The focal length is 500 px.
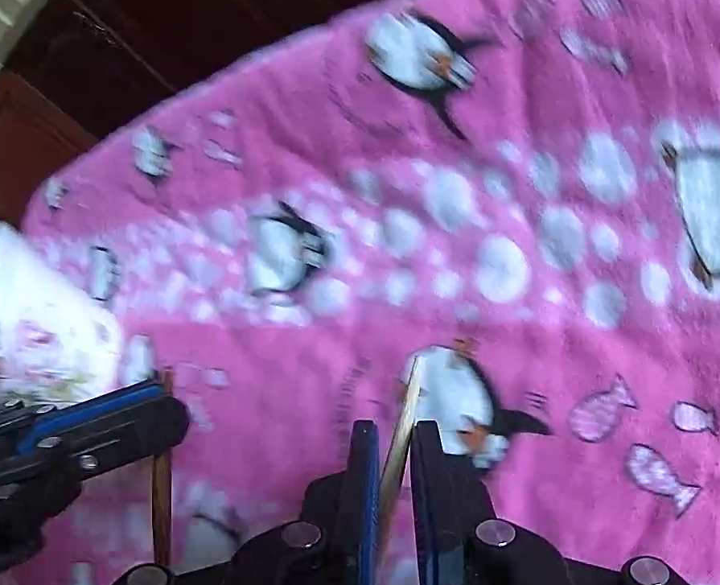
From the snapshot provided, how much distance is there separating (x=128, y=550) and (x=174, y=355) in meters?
0.105

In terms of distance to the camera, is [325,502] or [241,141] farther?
[241,141]

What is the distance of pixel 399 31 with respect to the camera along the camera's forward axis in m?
0.181

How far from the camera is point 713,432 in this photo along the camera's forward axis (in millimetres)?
104

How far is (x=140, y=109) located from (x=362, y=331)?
119.9 cm

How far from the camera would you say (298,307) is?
211mm

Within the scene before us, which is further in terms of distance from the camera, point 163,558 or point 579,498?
point 163,558

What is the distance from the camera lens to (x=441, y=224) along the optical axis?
18.3 cm

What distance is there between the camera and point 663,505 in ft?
0.338

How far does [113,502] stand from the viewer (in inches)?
8.82

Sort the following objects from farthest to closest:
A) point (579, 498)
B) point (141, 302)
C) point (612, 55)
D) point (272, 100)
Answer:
point (141, 302), point (272, 100), point (612, 55), point (579, 498)

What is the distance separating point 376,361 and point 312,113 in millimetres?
114

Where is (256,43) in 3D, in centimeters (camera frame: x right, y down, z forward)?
(-21.5, -50.8, 90.7)

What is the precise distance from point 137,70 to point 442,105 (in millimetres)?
1094

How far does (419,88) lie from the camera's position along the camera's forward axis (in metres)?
0.182

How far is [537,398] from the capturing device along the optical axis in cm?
13.8

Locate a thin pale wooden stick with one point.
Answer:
[403, 422]

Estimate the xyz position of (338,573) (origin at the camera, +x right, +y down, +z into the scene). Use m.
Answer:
(-0.004, 0.046, 0.072)
